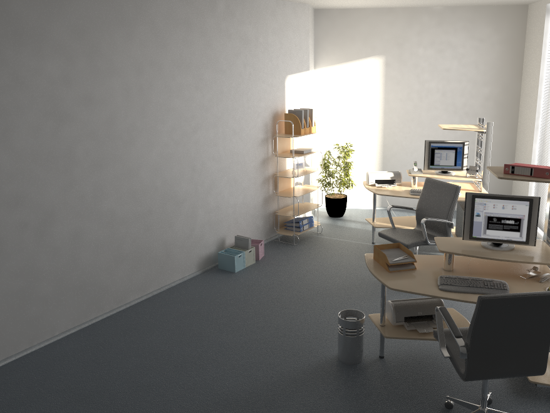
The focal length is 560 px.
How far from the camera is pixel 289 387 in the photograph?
403 centimetres

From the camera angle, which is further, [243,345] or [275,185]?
[275,185]

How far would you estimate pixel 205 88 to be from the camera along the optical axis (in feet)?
19.4

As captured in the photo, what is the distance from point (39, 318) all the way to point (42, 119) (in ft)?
5.35

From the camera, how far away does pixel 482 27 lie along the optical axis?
306 inches

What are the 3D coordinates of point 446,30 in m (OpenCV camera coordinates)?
(2.45, -2.52, 7.86)

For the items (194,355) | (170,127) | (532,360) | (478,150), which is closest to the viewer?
(532,360)

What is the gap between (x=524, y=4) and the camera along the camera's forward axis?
761 centimetres

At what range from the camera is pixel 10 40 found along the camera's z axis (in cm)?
415

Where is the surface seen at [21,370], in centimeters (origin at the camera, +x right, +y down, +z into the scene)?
(-195, 126, 435)

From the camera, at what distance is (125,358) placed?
14.7ft

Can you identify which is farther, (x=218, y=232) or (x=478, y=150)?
(x=478, y=150)

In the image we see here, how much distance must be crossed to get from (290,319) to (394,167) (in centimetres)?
414

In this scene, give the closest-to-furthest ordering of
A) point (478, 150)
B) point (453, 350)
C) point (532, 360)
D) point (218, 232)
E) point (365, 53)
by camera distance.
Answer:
point (532, 360)
point (453, 350)
point (218, 232)
point (478, 150)
point (365, 53)

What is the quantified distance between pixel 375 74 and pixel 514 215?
459 centimetres

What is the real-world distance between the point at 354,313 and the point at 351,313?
2 centimetres

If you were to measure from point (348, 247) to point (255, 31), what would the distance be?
284cm

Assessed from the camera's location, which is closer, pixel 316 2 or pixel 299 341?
pixel 299 341

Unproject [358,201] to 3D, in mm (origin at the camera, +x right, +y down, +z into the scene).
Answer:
(1316, -79, 8698)

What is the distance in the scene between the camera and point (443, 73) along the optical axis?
8.01m

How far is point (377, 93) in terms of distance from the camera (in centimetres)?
823

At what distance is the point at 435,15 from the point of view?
7832 millimetres

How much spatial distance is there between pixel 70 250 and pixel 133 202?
2.51ft
